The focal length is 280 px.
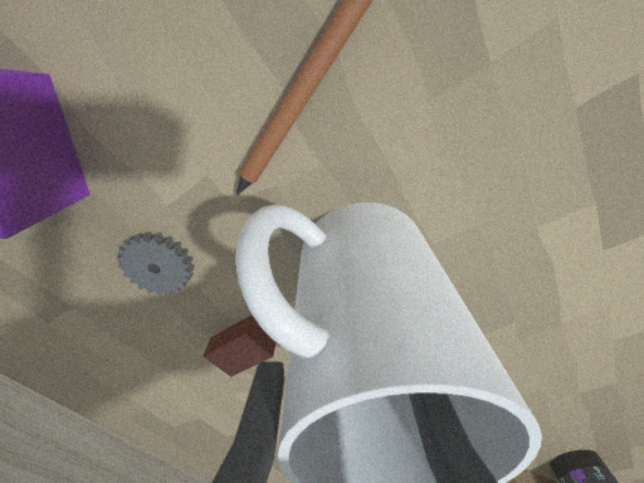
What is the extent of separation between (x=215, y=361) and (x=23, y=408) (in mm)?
1966

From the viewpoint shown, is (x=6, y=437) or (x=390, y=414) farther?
(x=6, y=437)

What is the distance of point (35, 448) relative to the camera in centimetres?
159.4

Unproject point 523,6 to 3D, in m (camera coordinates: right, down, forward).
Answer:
(0.081, -0.094, 0.114)

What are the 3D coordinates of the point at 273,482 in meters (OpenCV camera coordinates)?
(-0.058, 0.288, 0.341)

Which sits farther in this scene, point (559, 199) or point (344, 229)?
point (559, 199)

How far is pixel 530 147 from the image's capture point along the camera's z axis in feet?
0.47

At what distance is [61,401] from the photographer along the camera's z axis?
255mm

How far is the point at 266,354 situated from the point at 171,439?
7.64 inches

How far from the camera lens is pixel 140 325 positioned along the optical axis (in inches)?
8.10

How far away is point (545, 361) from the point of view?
22.6 cm

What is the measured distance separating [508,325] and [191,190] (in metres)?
0.23

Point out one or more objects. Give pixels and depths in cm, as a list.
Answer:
- pen (302, 88): 12.0 cm
- block (239, 347): 19.1 cm
- mug (376, 350): 7.5 cm
- gear (161, 254): 16.4 cm

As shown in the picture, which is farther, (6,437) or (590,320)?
(6,437)

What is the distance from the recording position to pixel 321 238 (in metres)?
0.14

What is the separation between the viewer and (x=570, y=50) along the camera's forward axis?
0.398 ft

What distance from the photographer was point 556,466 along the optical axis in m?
0.30

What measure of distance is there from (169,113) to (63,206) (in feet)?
0.23
